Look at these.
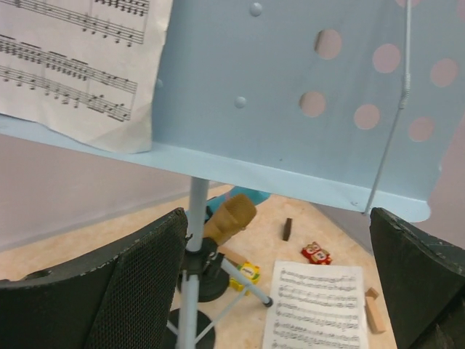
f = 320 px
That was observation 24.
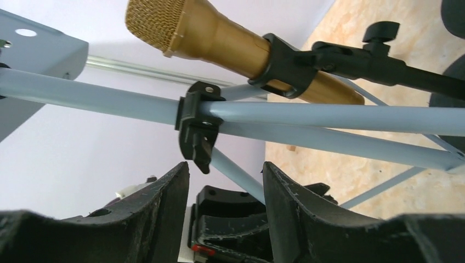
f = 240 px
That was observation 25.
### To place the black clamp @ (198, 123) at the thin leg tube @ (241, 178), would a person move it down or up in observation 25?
down

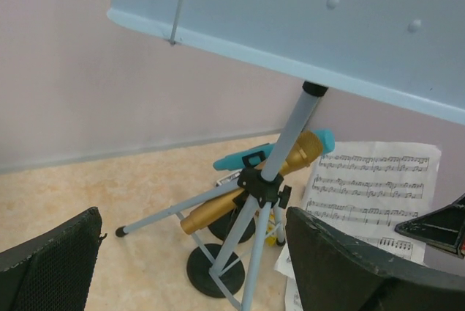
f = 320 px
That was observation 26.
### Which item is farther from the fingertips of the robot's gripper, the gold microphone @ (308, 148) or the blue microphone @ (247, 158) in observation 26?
the blue microphone

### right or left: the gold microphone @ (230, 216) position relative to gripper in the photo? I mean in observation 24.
left

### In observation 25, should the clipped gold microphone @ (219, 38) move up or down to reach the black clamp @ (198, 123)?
down

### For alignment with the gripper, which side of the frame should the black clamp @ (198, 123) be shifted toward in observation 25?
right

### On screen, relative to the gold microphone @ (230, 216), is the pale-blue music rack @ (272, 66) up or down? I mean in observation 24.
up

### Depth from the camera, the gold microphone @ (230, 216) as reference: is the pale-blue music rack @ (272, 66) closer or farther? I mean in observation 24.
closer

